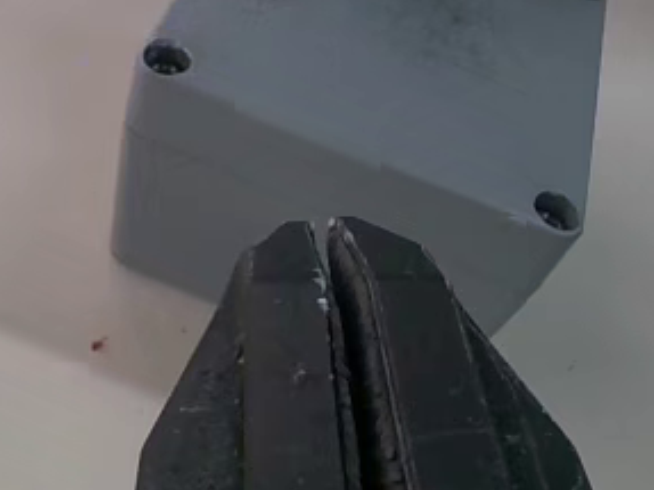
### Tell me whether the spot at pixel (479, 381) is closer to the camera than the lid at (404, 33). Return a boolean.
True

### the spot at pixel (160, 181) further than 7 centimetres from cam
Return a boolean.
True

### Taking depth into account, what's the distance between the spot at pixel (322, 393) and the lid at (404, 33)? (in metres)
About 0.09 metres

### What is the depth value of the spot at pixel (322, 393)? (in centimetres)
About 7 centimetres

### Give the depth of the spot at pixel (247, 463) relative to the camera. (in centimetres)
About 6 centimetres

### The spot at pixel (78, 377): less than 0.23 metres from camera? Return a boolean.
True

